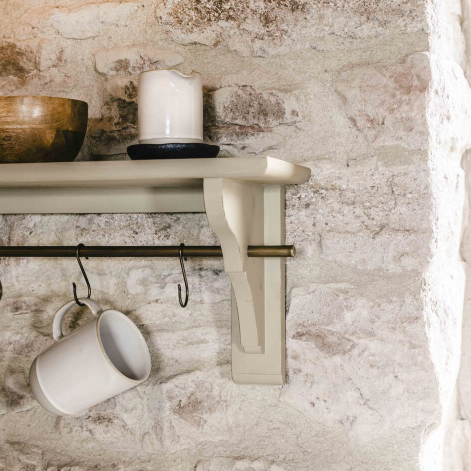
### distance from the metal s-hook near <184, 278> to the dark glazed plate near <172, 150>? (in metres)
0.135 metres

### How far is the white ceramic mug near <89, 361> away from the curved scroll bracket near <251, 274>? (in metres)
0.173 metres

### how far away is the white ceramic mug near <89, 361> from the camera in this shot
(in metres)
0.790 metres

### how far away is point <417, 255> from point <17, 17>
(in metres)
0.477 metres

